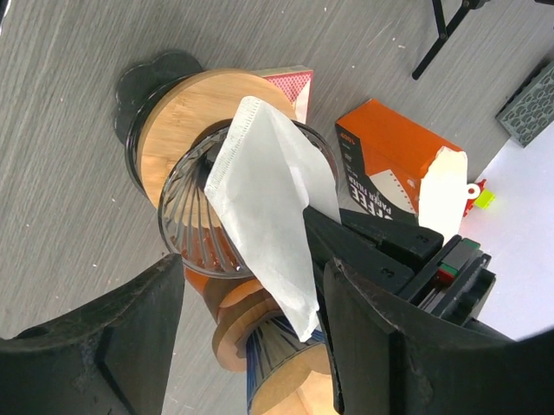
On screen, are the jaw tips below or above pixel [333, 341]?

Above.

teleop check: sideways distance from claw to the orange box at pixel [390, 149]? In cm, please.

Right by 13.2 centimetres.

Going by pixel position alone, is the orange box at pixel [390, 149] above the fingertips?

Yes.

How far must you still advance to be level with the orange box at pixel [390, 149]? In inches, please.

7.9 inches.

